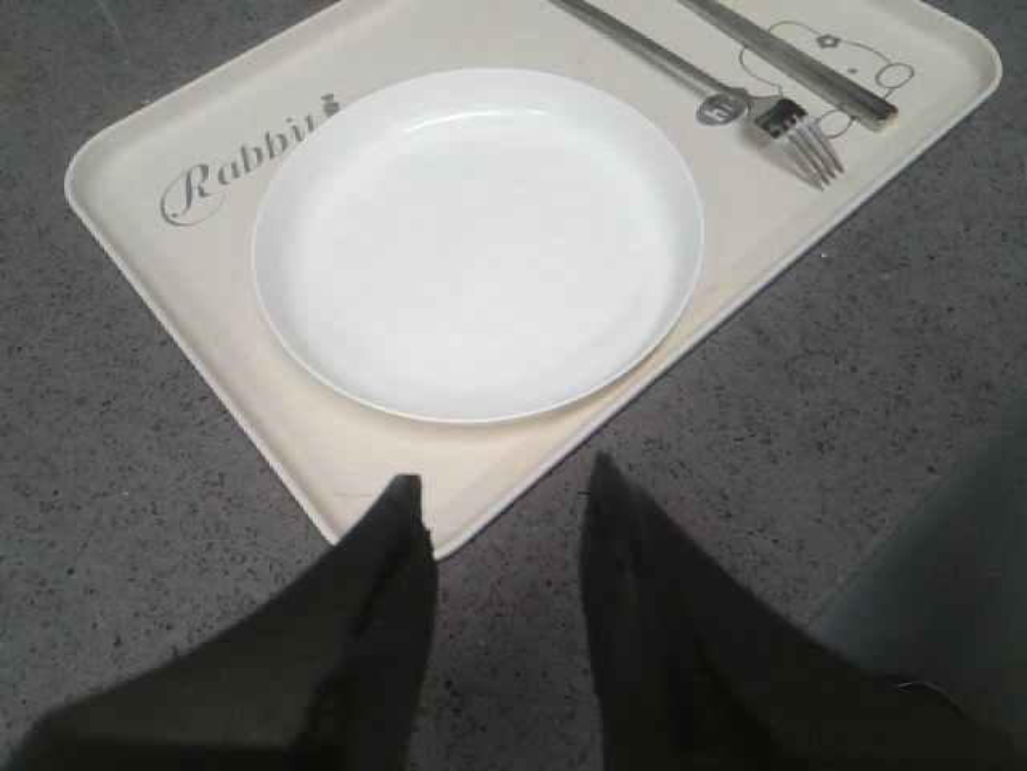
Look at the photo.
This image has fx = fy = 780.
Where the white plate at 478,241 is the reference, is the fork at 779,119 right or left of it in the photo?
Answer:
Right
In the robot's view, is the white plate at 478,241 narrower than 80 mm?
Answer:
No
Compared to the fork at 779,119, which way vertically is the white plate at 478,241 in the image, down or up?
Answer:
Down
